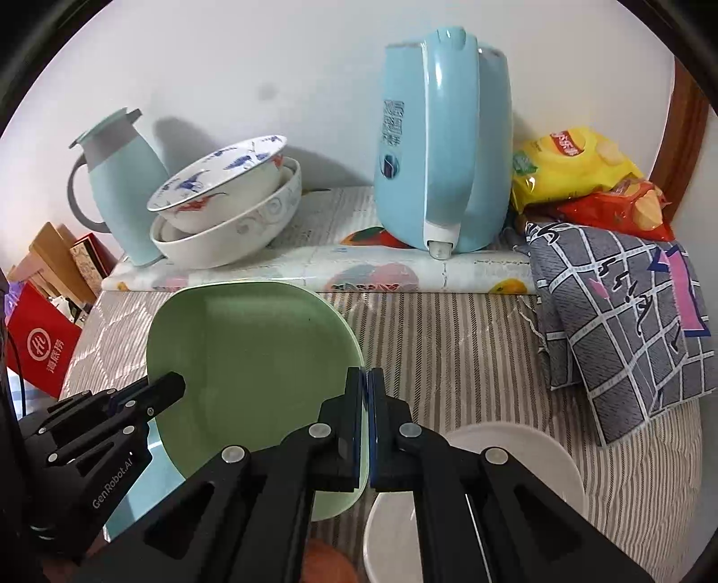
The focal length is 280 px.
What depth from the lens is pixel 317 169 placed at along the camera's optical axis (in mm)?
358

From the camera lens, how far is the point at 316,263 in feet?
0.819

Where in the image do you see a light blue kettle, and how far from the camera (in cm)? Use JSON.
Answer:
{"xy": [444, 148], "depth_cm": 13.3}

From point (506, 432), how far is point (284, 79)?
41.2cm

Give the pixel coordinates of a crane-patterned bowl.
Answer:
[220, 179]

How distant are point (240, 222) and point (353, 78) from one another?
8.80 inches

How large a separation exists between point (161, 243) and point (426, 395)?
28.2cm

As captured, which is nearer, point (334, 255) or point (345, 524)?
point (345, 524)

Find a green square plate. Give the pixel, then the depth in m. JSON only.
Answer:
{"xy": [251, 358], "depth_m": 0.165}

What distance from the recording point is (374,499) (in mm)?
155

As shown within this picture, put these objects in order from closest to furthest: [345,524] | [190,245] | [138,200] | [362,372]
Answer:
1. [362,372]
2. [345,524]
3. [190,245]
4. [138,200]

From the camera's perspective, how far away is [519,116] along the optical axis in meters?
0.255

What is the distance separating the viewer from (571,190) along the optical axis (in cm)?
21.9

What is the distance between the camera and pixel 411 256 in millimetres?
241

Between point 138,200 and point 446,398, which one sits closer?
point 446,398

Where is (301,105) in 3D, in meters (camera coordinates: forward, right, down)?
(0.280, -0.081, -0.257)

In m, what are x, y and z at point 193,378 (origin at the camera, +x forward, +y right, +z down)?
(0.158, -0.117, 0.050)

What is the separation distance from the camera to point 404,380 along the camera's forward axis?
0.205 m

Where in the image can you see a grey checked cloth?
(628,323)

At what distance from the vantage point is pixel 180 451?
13.6 cm

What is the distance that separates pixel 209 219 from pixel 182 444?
199mm

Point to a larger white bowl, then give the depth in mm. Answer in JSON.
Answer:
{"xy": [229, 237], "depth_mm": 226}

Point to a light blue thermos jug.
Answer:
(120, 192)
